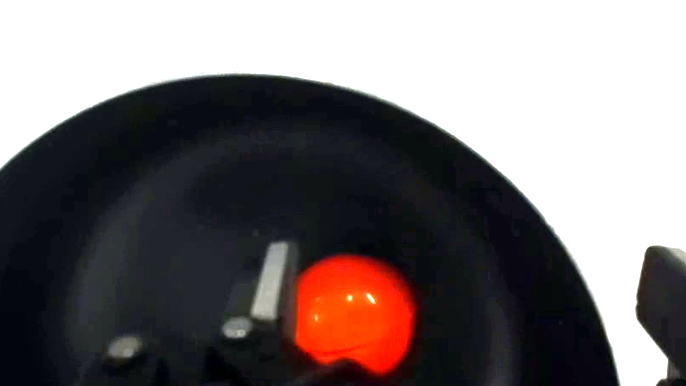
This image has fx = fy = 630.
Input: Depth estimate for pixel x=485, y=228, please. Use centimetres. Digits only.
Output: 26.3
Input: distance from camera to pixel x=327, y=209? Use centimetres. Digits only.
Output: 29.7
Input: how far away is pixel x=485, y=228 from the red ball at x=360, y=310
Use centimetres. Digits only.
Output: 6.3
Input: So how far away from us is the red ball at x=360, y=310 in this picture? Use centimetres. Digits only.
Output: 26.4
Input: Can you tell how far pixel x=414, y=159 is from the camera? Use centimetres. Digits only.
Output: 26.4
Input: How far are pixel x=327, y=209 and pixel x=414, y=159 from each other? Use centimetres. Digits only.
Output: 5.5
